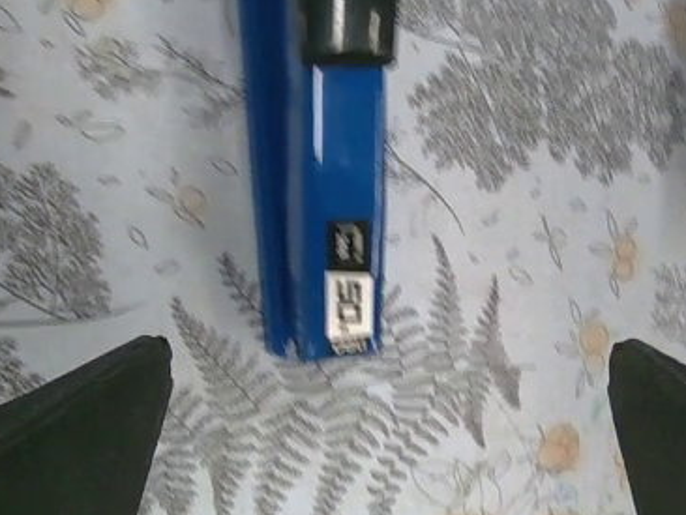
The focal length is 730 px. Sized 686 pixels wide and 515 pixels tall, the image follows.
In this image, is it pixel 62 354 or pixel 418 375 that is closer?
pixel 62 354

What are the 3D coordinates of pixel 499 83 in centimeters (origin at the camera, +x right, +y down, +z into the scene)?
(5.6, -6.2, 25.6)

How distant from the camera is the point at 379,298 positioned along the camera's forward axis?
0.678 feet

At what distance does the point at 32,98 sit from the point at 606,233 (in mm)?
200

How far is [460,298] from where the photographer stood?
0.254m

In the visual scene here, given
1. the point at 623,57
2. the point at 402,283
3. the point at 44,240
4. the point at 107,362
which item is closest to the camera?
the point at 107,362

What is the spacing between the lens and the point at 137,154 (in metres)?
0.220

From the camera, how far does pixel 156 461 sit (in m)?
0.224

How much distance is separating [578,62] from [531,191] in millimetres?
53

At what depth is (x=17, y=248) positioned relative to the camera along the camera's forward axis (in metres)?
0.211

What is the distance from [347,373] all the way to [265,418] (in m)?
0.030

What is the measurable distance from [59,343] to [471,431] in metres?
0.139

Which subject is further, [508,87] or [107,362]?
[508,87]

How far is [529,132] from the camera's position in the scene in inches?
10.25

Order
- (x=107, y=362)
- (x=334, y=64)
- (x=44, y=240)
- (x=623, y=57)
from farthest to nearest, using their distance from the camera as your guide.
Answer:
(x=623, y=57), (x=44, y=240), (x=334, y=64), (x=107, y=362)

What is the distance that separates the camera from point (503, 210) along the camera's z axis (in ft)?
0.847

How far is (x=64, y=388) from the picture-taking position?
0.116m

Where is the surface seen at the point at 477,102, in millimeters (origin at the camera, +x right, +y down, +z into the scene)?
(47, -55, 253)

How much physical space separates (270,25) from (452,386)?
5.27 inches

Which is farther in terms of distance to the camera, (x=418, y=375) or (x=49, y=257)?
(x=418, y=375)

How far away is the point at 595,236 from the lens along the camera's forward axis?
271 mm

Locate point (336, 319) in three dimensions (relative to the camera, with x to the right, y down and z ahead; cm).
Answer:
(-0.1, 1.7, 20.3)

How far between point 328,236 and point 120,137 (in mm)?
71
